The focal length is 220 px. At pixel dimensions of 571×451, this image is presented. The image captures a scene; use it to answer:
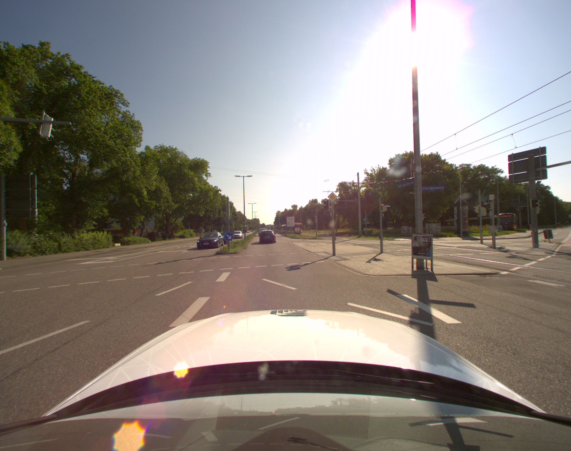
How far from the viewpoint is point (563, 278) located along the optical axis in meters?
6.70

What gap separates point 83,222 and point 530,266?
33.1 metres

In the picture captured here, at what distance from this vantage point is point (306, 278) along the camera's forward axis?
6704mm

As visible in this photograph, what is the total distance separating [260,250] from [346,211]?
47565 millimetres

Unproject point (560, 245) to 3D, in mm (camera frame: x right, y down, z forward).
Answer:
(19987, 1425, 16244)

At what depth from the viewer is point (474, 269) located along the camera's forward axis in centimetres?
780

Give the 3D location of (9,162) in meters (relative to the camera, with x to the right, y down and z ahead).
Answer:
(-15.97, -3.58, 12.95)

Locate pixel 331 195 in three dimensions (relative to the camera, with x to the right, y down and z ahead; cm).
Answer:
(258, -166, 1254)

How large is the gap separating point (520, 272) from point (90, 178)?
106 feet

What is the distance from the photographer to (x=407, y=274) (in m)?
7.12

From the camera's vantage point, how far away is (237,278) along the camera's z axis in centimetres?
693

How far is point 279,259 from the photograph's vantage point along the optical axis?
1095 cm

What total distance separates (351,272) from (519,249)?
13.6m

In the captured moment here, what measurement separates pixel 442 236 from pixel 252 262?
2872 cm

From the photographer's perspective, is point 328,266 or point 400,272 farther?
point 328,266

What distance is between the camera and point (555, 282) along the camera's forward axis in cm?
617

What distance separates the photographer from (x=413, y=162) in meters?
8.36

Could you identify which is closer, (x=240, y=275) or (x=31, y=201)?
(x=240, y=275)

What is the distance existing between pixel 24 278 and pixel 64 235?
14923 millimetres

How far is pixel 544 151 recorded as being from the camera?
1465 centimetres

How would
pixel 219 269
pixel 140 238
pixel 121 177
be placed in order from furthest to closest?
pixel 140 238
pixel 121 177
pixel 219 269

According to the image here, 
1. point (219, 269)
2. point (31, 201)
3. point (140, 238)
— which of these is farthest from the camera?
point (140, 238)
